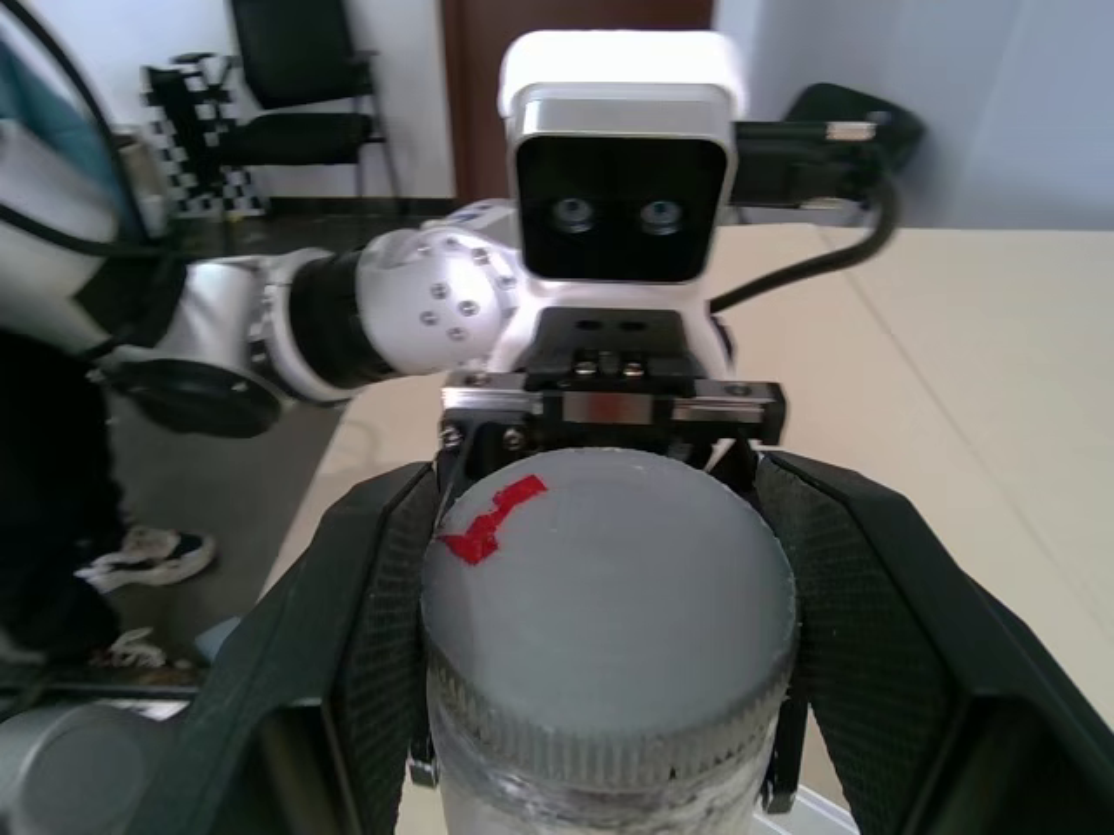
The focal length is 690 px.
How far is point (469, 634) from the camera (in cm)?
7.6
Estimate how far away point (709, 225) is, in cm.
14.1
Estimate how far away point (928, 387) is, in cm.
46.3
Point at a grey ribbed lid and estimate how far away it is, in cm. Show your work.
Position in the image: (613, 642)
Opposite edges: (425, 618), (794, 618)
Apparent size = 794 - 425 = 369 px
Actual size ≈ 4.2 cm
Distance from the camera = focal length × actual size / apparent size = 690 × 4.2 / 369 = 7.9 cm
